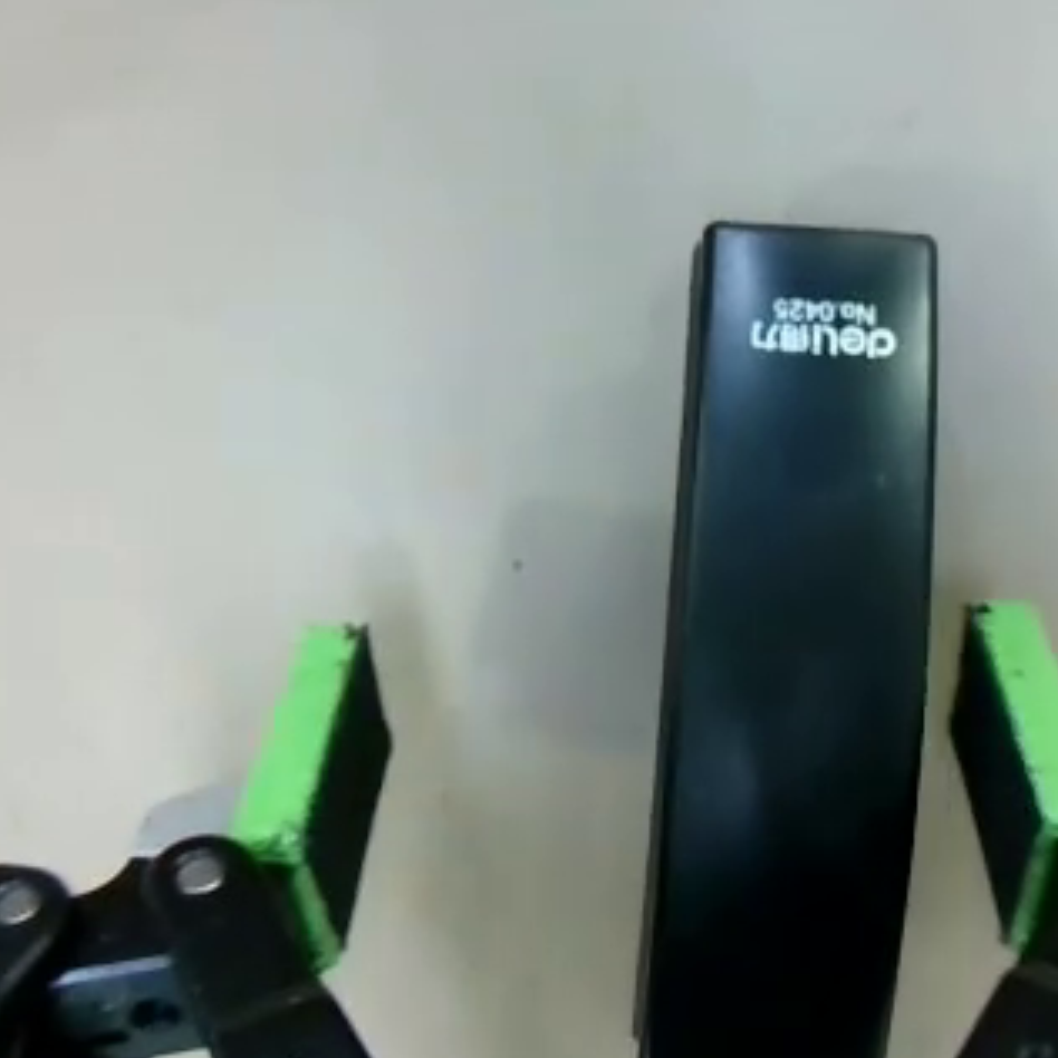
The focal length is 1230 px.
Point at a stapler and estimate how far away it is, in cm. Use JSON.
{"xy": [798, 600], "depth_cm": 12.8}
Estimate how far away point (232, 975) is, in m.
0.088
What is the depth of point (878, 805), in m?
0.123
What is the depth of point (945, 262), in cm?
17.0
